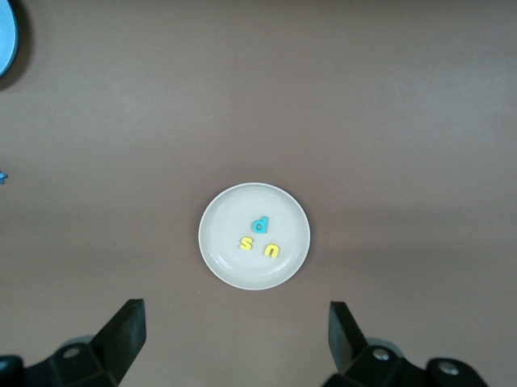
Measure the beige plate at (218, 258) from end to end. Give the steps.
Physical size ≈ 20.0 cm
Opposite edges: (198, 236), (310, 236)
Size in the image = 310 − 198 = 112 px
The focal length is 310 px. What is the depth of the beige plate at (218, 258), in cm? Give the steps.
Depth = focal length × physical size / size in the image = 310 × 20.0 / 112 = 55.4 cm
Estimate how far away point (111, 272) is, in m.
0.60
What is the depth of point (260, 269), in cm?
58.3
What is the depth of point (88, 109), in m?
0.55
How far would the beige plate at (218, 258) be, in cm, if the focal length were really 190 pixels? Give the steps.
Depth = focal length × physical size / size in the image = 190 × 20.0 / 112 = 33.9 cm
